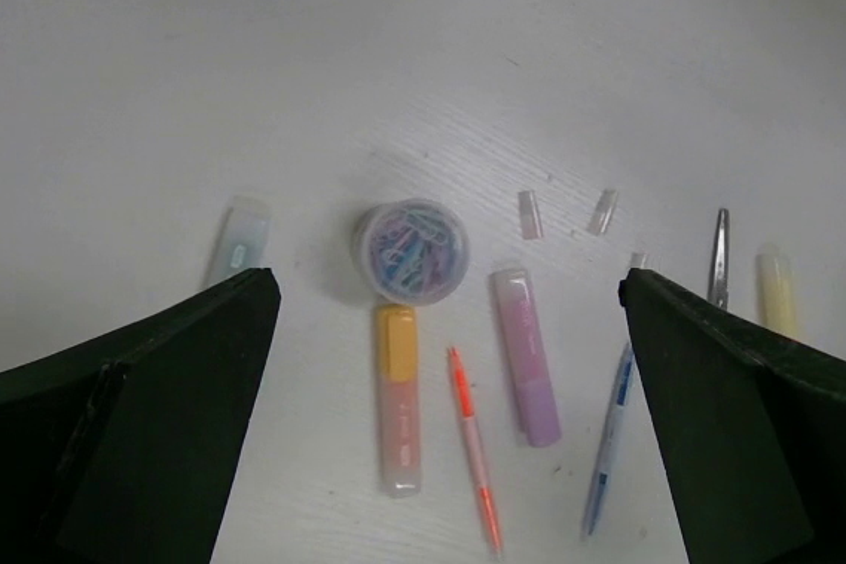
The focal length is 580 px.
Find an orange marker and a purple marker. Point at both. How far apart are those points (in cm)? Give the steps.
Orange marker: pixel (470, 427), depth ≈ 37.4 cm
Purple marker: pixel (513, 283), depth ≈ 38.1 cm
Offset across the image ≈ 9.6 cm
Depth offset = 38.1 − 37.4 = 0.7 cm
Straight-line distance = √(offset across the image² + depth offset²) = √(9.6² + 0.7²) = 9.6 cm
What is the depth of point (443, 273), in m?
0.33
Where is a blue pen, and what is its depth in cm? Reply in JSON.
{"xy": [592, 517], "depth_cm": 40.7}
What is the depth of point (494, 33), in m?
0.39
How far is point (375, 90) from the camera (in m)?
0.36
